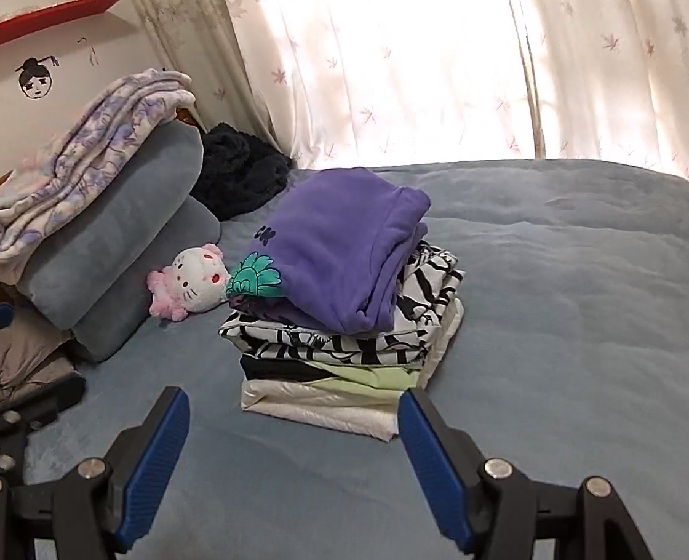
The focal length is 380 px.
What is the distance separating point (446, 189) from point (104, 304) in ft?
2.963

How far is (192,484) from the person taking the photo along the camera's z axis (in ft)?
1.462

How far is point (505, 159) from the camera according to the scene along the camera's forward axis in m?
1.103

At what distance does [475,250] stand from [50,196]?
2.787 feet

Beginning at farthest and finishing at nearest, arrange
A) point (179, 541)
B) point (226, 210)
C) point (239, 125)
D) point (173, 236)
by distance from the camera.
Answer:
point (239, 125) → point (226, 210) → point (173, 236) → point (179, 541)

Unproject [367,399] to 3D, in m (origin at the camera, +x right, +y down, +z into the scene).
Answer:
(0.031, 0.147, 0.452)

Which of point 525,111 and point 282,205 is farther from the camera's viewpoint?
point 525,111

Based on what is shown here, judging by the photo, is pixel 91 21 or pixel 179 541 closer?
pixel 179 541

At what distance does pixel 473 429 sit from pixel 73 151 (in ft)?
2.797

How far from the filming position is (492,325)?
575 millimetres

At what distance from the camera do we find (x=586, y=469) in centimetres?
33.5

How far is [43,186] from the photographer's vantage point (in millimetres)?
551

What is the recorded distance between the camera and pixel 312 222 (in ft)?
1.654

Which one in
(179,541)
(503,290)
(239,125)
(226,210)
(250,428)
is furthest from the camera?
(239,125)

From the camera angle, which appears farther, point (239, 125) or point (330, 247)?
point (239, 125)

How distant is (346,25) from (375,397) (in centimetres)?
108.2

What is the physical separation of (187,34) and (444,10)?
3.082 ft

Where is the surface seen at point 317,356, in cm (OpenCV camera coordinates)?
(-3.2, 9.5, 46.1)

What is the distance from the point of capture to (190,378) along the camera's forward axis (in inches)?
24.90

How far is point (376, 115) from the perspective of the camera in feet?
3.842

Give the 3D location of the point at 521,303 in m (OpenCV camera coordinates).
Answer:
(0.304, 0.037, 0.590)

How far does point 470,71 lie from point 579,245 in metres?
0.638

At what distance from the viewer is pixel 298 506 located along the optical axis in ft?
1.308
